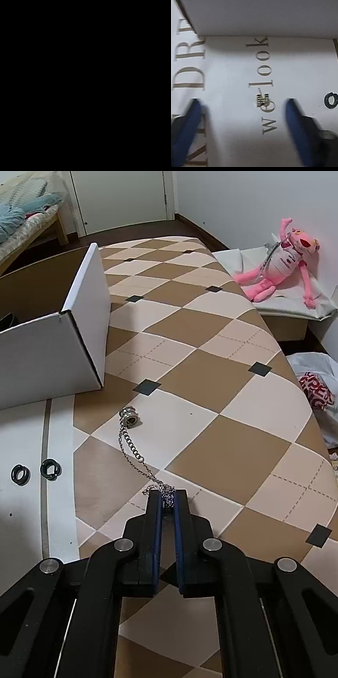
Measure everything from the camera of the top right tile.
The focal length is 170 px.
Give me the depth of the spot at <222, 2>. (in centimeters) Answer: 9.6 cm
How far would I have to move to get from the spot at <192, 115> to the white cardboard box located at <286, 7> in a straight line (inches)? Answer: 3.6 in
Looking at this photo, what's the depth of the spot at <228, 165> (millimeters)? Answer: 122 mm
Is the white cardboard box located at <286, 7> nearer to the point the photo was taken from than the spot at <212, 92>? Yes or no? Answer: Yes
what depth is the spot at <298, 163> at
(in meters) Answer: 0.126 m
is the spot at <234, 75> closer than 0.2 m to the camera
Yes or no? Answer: Yes
